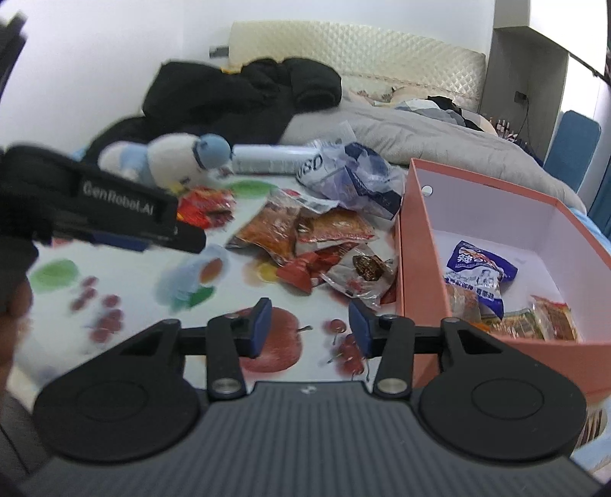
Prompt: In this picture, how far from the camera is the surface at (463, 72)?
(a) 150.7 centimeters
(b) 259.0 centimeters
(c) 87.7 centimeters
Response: (a) 150.7 centimeters

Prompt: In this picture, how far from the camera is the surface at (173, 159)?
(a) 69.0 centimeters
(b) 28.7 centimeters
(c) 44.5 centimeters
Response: (c) 44.5 centimeters

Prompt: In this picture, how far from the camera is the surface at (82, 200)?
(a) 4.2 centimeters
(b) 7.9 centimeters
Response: (b) 7.9 centimeters

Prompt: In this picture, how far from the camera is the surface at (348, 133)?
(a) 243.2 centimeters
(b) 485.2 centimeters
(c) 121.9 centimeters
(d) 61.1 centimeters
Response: (d) 61.1 centimeters

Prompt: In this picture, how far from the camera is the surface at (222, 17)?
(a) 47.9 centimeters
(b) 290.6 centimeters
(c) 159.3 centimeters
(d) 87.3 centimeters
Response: (c) 159.3 centimeters

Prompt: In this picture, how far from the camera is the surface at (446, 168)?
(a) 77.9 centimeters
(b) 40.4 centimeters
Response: (b) 40.4 centimeters

